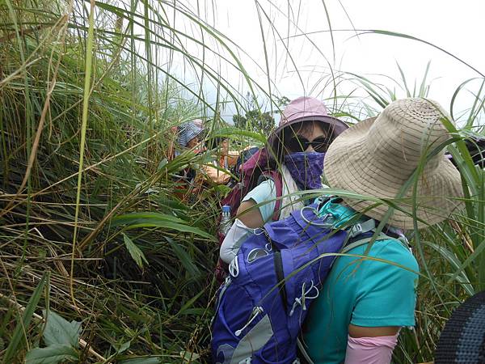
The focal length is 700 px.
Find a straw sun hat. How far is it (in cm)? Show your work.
Location: (396, 162)
Edges: (336, 139), (461, 188)
Apparent size = sqrt((461 - 336)**2 + (188 - 139)**2) = 134 px
Real size ~ 36.2 cm
Distance = focal length * real size / apparent size = 700 * 36.2 / 134 = 189.1 cm
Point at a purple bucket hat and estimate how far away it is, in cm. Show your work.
Location: (307, 115)
Edges: (280, 120), (346, 124)
Apparent size = sqrt((346 - 280)**2 + (124 - 120)**2) = 66 px
Real size ~ 22.5 cm
Distance = focal length * real size / apparent size = 700 * 22.5 / 66 = 238.6 cm
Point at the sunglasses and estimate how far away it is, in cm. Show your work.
Location: (305, 143)
Edges: (288, 144), (329, 143)
Apparent size = sqrt((329 - 288)**2 + (144 - 143)**2) = 41 px
Real size ~ 14.4 cm
Distance = focal length * real size / apparent size = 700 * 14.4 / 41 = 245.9 cm
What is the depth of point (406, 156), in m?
1.86
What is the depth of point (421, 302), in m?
2.19
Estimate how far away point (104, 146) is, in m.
2.27
